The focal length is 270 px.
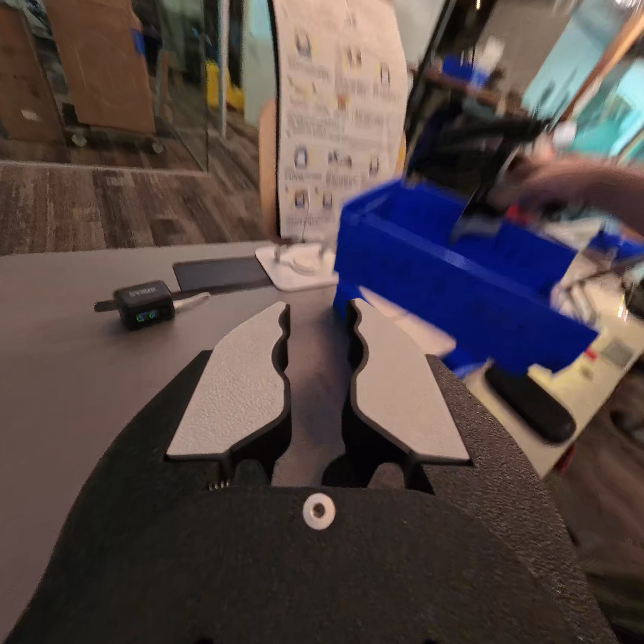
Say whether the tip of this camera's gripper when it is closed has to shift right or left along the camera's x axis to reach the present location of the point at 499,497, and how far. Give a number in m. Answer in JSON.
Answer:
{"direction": "right", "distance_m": 0.038}

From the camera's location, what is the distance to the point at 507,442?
66mm

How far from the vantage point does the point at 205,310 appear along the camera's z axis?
522 millimetres

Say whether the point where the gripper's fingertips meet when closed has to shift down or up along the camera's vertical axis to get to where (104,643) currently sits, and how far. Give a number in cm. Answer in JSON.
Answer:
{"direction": "down", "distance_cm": 5.1}

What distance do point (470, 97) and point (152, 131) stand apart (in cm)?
269.9

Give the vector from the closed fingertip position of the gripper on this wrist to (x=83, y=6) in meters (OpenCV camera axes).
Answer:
(-1.583, -2.086, 1.650)

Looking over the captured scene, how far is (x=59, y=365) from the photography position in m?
0.382

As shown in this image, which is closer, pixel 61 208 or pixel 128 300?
pixel 128 300

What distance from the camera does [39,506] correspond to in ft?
0.928

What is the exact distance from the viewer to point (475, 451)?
64 millimetres

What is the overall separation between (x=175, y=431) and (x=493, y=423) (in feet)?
0.265

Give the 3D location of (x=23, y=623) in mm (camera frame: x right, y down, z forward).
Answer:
(-44, 45, 40)

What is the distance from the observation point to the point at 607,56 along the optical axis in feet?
13.825

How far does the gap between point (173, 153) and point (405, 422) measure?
11.547 feet

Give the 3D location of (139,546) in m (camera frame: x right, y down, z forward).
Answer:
(-0.030, 0.037, 0.045)

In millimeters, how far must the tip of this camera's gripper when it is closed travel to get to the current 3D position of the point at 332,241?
457

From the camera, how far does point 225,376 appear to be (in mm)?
83

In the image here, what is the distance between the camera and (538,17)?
16.281 feet

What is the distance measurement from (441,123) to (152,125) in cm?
269.3

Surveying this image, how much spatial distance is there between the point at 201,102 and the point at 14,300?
4.714m

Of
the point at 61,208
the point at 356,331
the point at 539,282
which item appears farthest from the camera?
the point at 61,208

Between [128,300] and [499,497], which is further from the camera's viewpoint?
[128,300]

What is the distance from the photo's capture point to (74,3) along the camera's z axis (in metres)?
1.770

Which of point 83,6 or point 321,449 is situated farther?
point 83,6

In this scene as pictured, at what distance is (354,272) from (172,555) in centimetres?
32.8

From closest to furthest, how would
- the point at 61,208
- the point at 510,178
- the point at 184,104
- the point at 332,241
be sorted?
1. the point at 510,178
2. the point at 332,241
3. the point at 61,208
4. the point at 184,104

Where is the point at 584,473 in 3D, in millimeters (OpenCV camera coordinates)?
(1331, 767, 1369)
